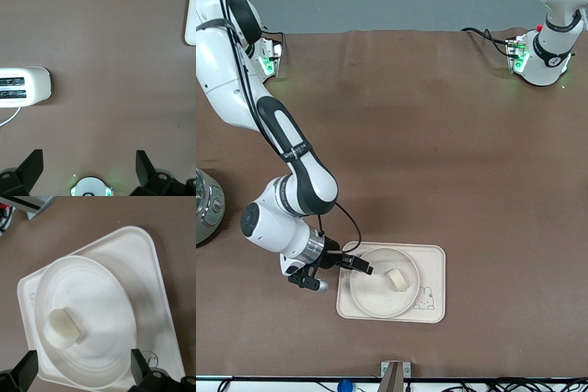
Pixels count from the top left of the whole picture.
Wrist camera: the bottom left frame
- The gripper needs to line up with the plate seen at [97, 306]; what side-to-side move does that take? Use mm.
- right by 16 mm
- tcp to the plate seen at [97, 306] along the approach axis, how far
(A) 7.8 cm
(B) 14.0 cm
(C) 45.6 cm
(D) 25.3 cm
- A
